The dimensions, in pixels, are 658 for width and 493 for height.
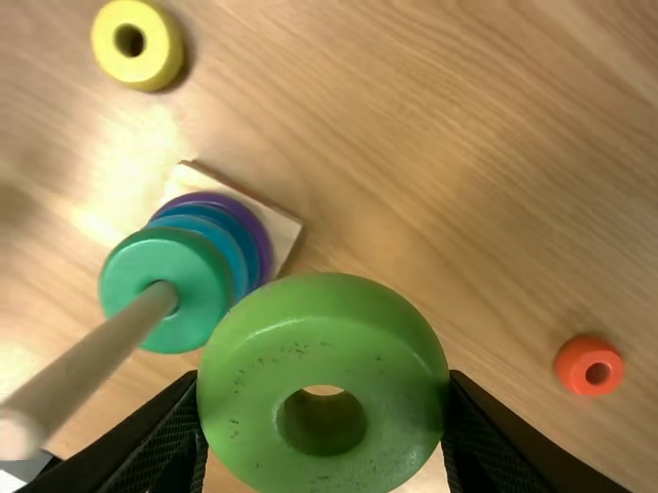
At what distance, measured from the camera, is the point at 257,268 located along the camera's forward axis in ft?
0.710

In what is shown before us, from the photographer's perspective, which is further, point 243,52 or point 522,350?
point 522,350

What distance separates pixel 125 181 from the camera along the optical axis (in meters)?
0.258

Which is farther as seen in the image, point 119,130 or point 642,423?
point 642,423

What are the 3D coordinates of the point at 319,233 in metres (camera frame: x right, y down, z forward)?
(-0.002, -0.010, 0.267)

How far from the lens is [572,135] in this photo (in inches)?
9.90

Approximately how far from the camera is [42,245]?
267mm

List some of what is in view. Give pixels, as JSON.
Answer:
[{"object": "orange ring", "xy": [572, 361]}, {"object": "light green ring", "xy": [324, 350]}]

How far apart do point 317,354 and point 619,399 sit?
335mm

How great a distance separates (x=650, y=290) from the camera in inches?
10.96

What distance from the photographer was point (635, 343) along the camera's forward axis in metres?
0.288

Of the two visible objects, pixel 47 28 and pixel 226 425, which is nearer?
pixel 226 425

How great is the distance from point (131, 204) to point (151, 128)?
0.169ft

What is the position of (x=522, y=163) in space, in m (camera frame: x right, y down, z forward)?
(0.129, -0.055, 0.256)

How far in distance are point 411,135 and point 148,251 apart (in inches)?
6.72

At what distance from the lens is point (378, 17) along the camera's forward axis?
0.770 ft

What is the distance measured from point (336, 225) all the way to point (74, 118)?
17.9 centimetres

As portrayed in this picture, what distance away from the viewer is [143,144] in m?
0.252
